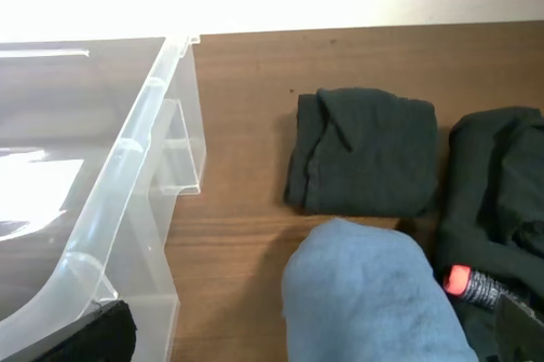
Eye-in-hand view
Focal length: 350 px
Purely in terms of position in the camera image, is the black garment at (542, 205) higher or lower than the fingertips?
Higher

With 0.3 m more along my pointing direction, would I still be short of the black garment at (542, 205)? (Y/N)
N

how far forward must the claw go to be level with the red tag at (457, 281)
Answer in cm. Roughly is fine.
9 cm

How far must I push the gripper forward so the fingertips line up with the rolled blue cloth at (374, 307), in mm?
57 mm

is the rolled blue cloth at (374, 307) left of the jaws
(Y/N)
N

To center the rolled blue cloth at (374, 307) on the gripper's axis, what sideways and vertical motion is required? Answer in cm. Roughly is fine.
Right by 3 cm; down by 5 cm

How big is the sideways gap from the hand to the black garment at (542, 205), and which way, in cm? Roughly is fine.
Right by 16 cm

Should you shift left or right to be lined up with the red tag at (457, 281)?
Right

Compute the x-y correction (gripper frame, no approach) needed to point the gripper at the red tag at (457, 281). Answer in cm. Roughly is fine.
Right by 9 cm; down by 6 cm

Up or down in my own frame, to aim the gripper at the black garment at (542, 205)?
Down

